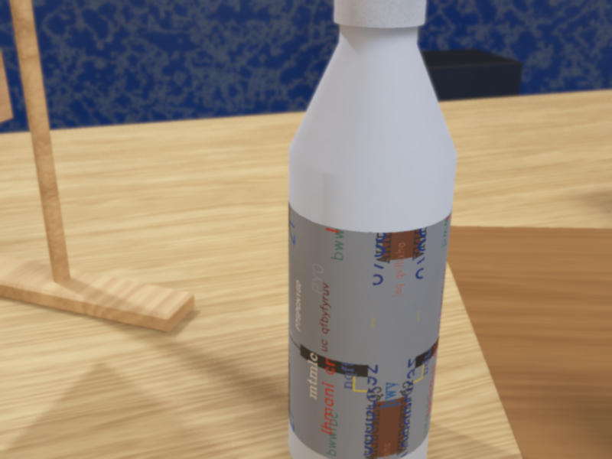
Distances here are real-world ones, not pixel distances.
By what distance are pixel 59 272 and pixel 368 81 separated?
0.838 feet

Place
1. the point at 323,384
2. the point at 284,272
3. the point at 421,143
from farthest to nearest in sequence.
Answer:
the point at 284,272 → the point at 323,384 → the point at 421,143

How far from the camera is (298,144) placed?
236 millimetres

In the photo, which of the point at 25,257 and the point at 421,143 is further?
the point at 25,257

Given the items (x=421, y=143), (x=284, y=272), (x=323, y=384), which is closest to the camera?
(x=421, y=143)

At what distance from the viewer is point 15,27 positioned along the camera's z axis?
347 mm

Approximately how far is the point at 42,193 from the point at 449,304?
24.3 cm

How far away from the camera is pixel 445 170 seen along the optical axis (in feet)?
0.752

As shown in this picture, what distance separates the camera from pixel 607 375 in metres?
0.345

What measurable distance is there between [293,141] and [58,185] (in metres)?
0.406

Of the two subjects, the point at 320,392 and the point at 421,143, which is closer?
the point at 421,143

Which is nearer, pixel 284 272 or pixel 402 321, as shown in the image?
pixel 402 321

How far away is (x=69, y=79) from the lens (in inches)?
127.46

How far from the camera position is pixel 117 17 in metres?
3.149

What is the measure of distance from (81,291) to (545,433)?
0.258m

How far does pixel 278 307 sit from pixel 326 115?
0.652 ft

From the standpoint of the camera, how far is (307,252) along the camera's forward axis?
241 millimetres

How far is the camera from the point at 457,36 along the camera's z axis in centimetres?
333.8

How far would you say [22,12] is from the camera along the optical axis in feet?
1.128

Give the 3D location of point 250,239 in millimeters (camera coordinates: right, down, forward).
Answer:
(-40, 7, 494)

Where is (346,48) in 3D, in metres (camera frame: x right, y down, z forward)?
(0.013, -0.059, 0.225)

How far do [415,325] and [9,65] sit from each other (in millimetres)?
3355

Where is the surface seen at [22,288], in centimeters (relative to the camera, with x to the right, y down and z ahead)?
(-16.6, 3.5, 40.2)
